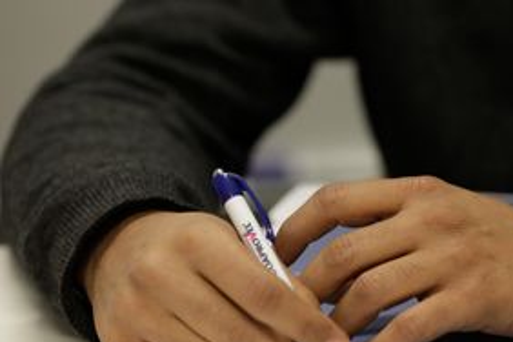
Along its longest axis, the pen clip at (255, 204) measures 40 millimetres.
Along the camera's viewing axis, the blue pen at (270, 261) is 723 millimetres out.
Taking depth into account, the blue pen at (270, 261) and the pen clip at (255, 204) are 51 millimetres apart.
